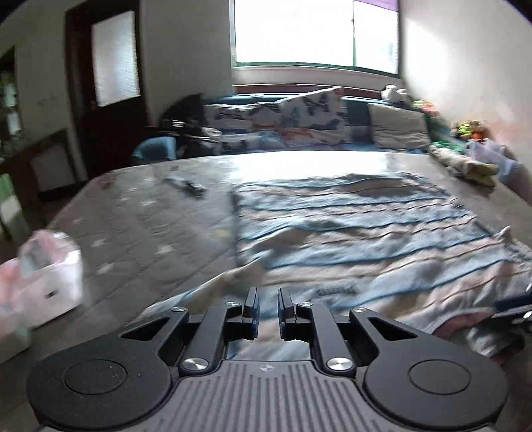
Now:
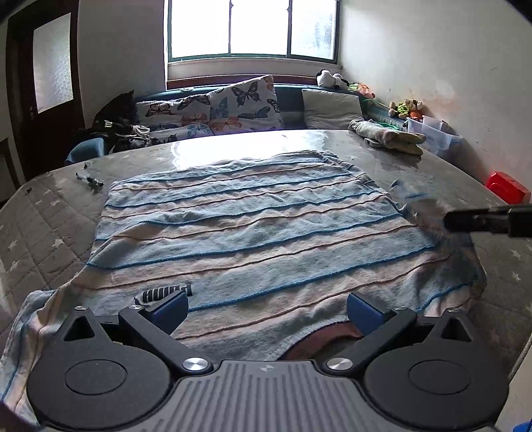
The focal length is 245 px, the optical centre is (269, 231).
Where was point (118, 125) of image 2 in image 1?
[187, 125]
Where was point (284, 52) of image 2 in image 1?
[350, 64]
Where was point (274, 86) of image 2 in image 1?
[342, 99]
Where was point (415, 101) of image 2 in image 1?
[477, 123]
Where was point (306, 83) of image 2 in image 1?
[372, 97]
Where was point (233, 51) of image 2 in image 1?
[299, 59]
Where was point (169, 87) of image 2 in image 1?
[236, 92]
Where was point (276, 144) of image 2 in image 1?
[373, 162]
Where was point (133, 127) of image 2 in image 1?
[202, 129]
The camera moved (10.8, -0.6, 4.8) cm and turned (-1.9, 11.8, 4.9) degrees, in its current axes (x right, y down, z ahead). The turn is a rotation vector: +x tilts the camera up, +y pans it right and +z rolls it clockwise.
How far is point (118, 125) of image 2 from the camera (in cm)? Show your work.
Match in image 1: (187, 125)
Lens distortion: too large to triangulate
Depth ~ 127.4 cm
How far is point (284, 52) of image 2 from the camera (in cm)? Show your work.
Match in image 1: (350, 64)
Lens distortion: too large to triangulate
Depth ~ 239.2 cm
